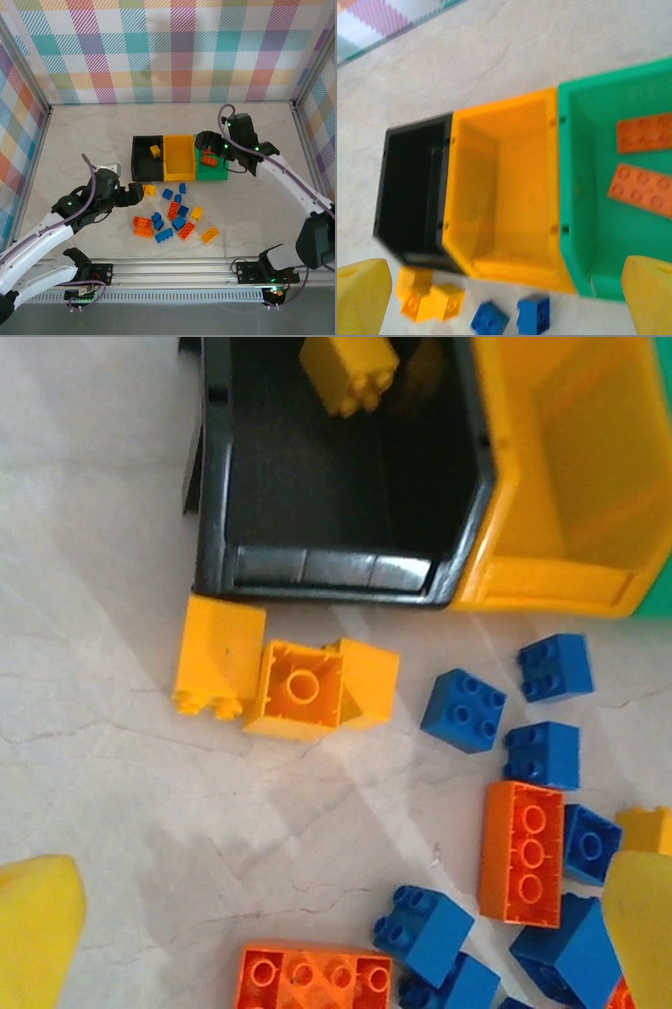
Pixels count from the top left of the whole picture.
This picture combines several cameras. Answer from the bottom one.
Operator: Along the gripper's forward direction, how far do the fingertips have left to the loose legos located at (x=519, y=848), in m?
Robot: 0.127
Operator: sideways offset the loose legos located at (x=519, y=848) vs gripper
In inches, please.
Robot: 3.4 to the right
